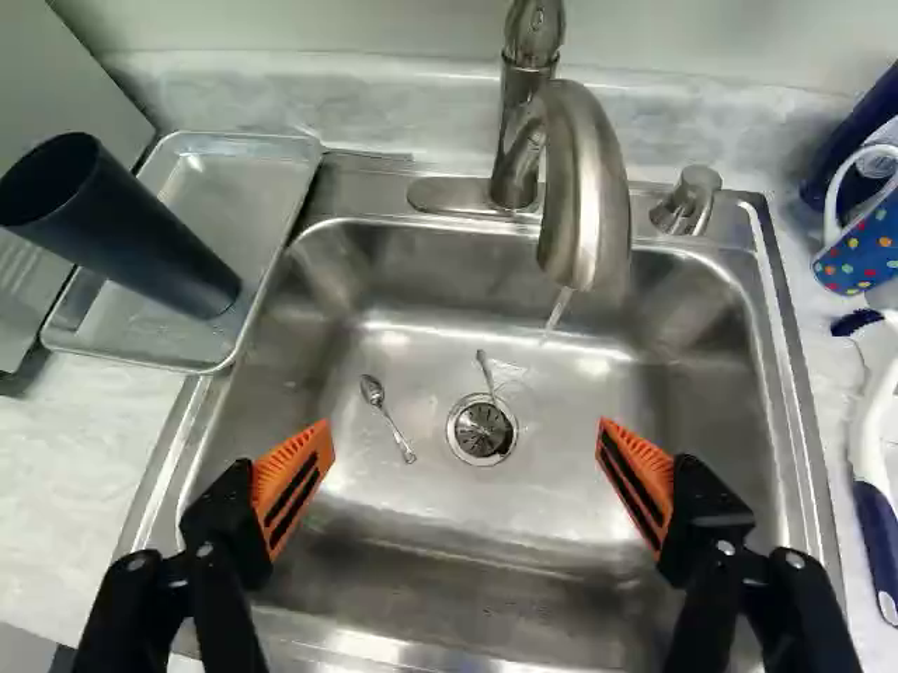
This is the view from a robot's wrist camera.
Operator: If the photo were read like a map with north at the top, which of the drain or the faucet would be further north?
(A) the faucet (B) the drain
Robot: A
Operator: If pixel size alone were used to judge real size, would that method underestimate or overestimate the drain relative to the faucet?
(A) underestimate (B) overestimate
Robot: A
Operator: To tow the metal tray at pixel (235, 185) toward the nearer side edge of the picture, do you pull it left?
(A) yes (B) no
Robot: A
